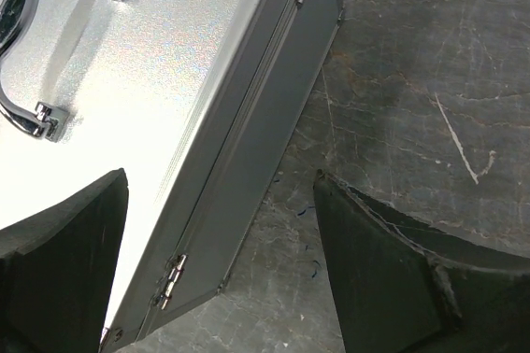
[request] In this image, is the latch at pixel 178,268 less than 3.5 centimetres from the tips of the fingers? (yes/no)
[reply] No.
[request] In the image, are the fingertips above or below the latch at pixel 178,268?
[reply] Above.
